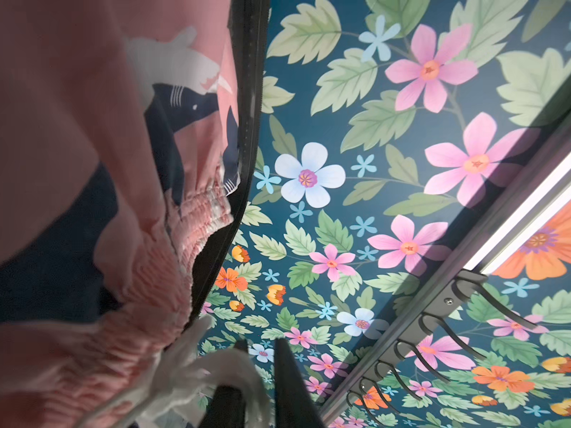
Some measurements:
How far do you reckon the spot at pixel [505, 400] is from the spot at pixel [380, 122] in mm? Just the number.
569
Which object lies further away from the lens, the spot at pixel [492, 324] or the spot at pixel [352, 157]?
spot at pixel [492, 324]
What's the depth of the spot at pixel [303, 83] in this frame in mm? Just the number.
258
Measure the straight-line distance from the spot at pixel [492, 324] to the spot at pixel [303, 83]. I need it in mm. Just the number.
432
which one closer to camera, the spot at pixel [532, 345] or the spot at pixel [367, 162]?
spot at pixel [367, 162]
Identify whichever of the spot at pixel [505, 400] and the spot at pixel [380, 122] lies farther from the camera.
spot at pixel [505, 400]
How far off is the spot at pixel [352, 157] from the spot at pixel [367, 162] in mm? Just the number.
19
